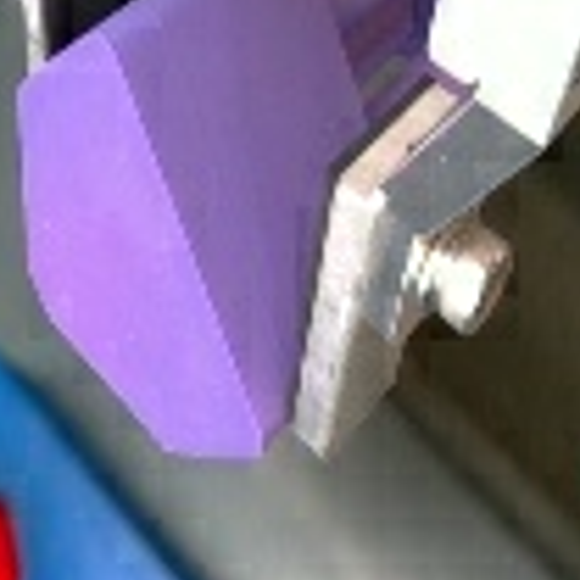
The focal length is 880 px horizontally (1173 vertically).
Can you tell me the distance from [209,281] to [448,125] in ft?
0.136

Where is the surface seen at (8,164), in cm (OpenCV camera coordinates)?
(-12.4, -4.2, 37.9)

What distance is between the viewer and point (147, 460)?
33.3 cm

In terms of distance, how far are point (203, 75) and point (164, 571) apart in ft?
0.537

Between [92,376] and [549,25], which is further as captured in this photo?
[92,376]

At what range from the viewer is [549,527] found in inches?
9.49

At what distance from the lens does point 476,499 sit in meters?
0.306

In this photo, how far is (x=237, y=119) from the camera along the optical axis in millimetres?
144

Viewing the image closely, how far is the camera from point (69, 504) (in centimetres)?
28.3

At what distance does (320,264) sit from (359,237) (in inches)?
0.52

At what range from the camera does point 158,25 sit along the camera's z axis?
0.443ft

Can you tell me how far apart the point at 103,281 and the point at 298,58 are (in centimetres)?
4.4

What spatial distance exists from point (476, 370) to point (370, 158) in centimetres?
19.8

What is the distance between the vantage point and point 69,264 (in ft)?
0.520

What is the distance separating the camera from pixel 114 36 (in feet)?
0.427

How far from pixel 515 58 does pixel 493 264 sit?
0.73 inches

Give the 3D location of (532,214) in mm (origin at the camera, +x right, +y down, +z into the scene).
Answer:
(81, -18, 318)

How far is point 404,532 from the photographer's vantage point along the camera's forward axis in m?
0.308

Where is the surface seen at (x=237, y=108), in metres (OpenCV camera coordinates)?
(-0.009, -0.022, 0.144)
